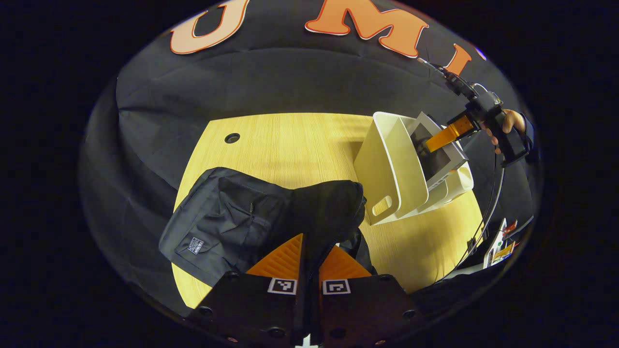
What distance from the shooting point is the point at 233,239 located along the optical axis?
0.25 metres

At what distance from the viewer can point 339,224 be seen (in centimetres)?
12.3

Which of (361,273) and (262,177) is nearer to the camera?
(361,273)

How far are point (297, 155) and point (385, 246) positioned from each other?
408 millimetres

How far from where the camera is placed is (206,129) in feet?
1.71

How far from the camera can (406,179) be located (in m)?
0.34

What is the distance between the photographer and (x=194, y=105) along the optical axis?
0.42 m

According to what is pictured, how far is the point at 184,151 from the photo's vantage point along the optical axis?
60.8 centimetres

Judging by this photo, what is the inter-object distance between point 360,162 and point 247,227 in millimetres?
359

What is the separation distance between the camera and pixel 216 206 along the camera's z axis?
281 mm

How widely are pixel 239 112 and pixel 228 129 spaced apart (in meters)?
0.09

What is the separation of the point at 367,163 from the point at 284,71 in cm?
41.4

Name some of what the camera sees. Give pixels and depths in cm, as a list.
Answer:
- white plastic bookshelf [391, 169]: 28.2 cm
- black fabric schoolbag [242, 218]: 28.6 cm
- pale wooden table [289, 145]: 50.4 cm

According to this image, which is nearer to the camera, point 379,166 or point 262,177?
point 379,166

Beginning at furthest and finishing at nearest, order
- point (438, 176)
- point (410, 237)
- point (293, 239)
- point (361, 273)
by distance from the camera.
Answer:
1. point (410, 237)
2. point (438, 176)
3. point (293, 239)
4. point (361, 273)

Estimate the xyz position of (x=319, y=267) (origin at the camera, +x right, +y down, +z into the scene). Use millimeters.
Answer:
(8, 69, 88)

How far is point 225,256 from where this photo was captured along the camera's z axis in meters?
0.23

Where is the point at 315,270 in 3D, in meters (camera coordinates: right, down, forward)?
(0.005, 0.070, 0.086)
